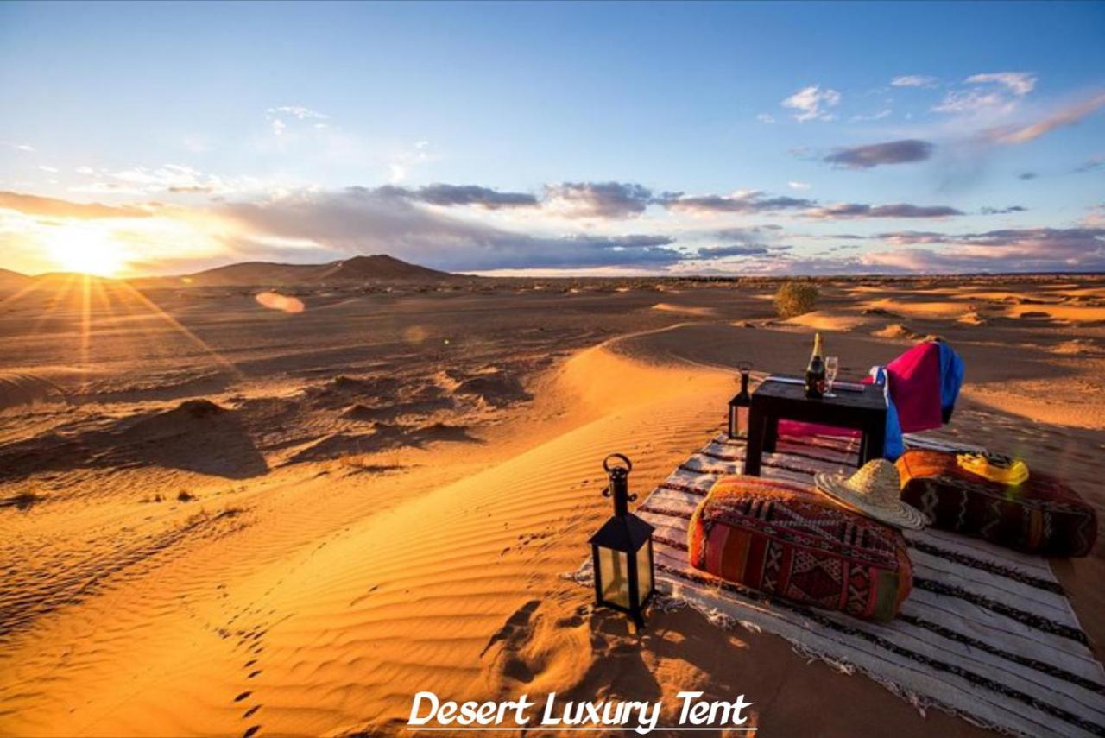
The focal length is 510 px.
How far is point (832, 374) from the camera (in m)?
4.664
